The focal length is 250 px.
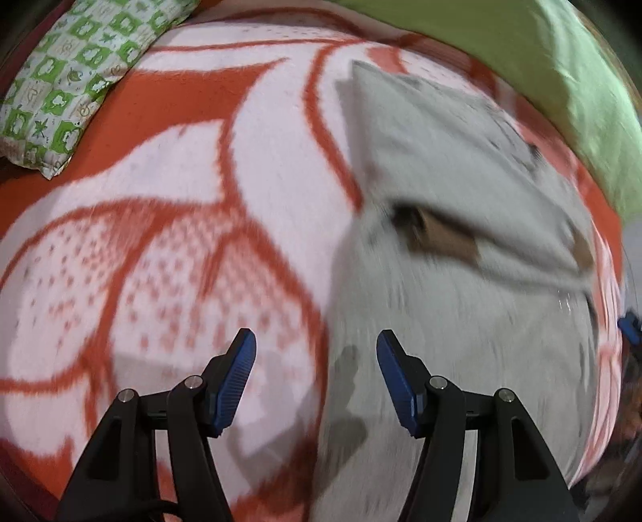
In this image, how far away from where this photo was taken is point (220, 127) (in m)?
0.175

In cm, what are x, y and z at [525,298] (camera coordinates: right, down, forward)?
(21.6, 2.9, 18.7)

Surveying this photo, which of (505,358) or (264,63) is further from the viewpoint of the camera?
(264,63)

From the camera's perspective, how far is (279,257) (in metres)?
0.160

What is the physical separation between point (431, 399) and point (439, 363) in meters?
0.093

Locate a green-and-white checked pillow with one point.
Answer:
(76, 76)

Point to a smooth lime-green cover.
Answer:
(562, 80)

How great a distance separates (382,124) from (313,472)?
271 mm

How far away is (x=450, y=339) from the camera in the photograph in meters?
0.154

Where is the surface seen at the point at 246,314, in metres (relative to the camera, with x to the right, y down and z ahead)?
(-0.042, 0.027, 0.145)

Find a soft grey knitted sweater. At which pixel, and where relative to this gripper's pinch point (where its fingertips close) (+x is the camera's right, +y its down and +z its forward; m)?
[462,305], offset (0.111, -0.008, 0.034)

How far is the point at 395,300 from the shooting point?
0.501 feet

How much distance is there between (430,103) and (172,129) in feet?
0.836

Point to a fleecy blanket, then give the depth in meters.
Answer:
[169,209], 0.153 meters

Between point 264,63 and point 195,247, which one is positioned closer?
point 195,247

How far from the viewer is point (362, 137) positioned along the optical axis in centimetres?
18.8

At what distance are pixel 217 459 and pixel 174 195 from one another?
182 millimetres

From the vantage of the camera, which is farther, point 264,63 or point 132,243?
point 264,63

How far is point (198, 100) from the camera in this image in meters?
0.175

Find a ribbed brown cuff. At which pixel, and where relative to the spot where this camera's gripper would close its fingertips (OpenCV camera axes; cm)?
(445, 241), offset (9.6, -5.6, 3.4)

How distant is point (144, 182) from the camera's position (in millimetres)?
153

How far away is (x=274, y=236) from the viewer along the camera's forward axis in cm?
16.3
